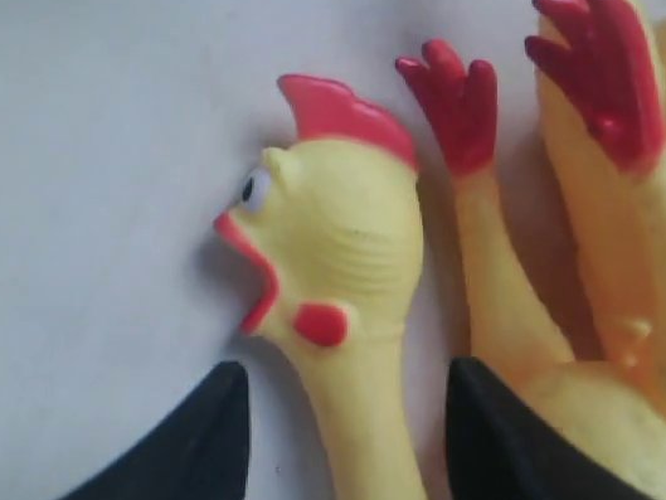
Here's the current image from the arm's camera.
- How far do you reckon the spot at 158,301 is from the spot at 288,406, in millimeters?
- Somewhere around 53 mm.
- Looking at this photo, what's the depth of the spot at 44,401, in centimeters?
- It's roughly 17.8 cm from the lens.
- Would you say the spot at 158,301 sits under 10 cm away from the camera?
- no
